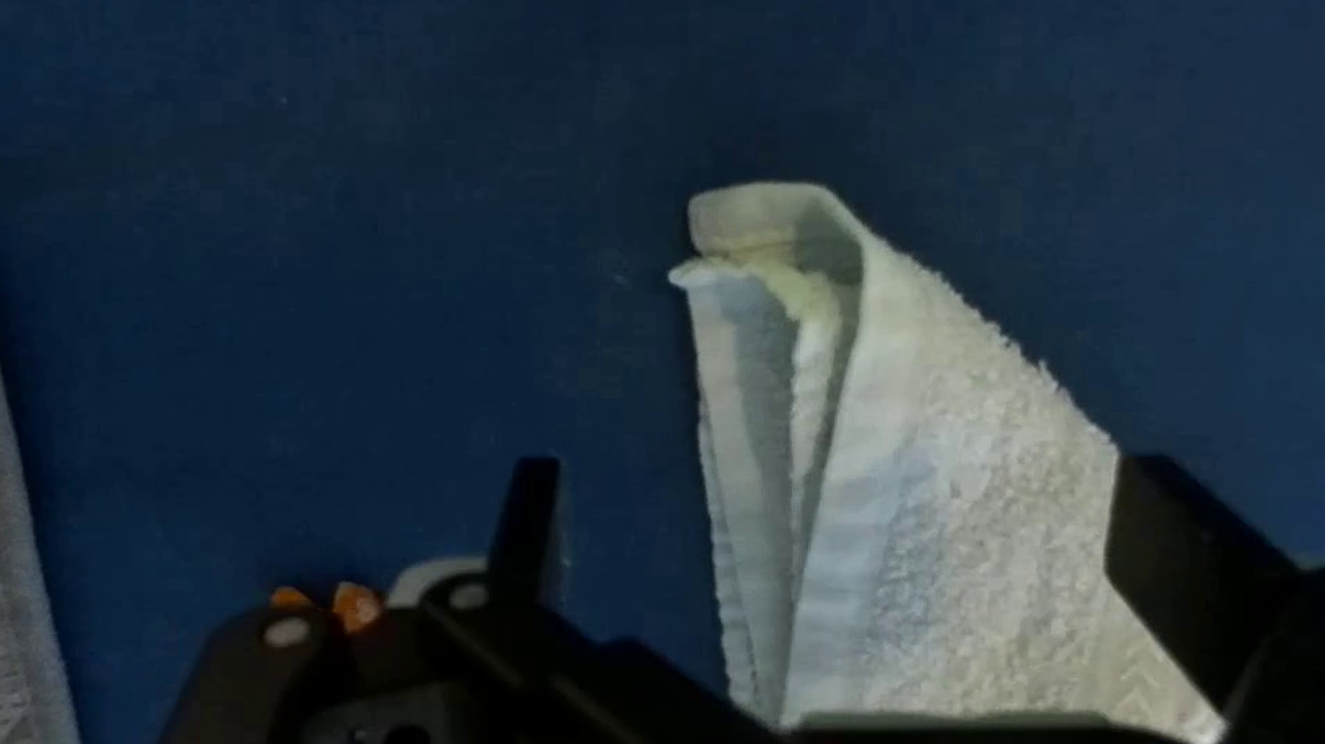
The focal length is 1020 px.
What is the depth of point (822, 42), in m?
0.209
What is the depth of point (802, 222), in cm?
21.7
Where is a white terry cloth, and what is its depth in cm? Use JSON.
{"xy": [965, 525], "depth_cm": 22.0}
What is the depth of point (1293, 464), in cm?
22.5
